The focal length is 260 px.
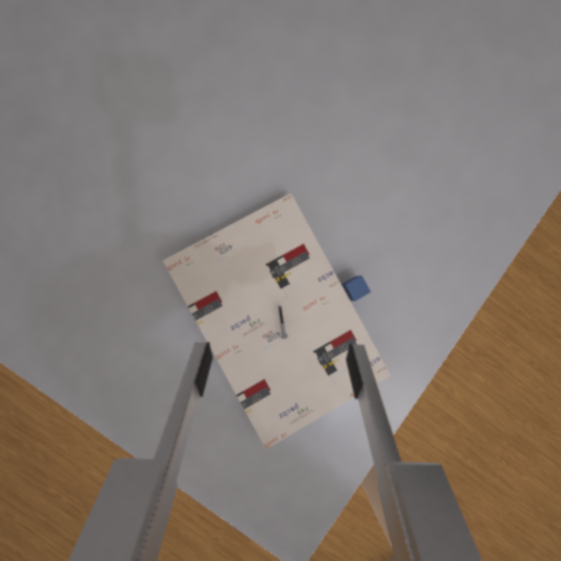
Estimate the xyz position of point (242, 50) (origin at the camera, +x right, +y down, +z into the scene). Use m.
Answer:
(-0.042, -0.257, 0.287)

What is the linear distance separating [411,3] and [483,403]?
150.0 cm

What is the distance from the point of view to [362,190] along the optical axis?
290 mm

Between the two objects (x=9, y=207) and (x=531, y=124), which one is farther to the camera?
(x=531, y=124)

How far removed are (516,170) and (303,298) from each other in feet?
0.962

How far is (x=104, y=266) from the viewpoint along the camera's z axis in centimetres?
27.3

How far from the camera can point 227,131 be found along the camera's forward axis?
0.932 feet

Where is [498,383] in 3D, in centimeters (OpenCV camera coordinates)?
(102.3, 48.2, 120.8)

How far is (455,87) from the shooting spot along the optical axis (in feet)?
0.982

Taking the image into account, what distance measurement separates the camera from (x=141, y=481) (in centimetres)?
8.4

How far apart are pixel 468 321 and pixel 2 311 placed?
502 millimetres

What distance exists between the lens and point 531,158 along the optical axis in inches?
11.89

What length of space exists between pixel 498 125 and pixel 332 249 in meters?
0.247

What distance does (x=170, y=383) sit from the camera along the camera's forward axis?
27.3 cm

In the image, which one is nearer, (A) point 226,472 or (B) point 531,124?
(A) point 226,472

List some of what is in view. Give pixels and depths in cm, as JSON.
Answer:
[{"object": "bolt", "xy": [282, 324], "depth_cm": 26.1}, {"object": "book", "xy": [247, 321], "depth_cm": 26.4}, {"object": "cube", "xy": [356, 288], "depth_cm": 26.6}]

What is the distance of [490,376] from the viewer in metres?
1.207

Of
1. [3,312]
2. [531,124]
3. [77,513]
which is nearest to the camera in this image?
[3,312]
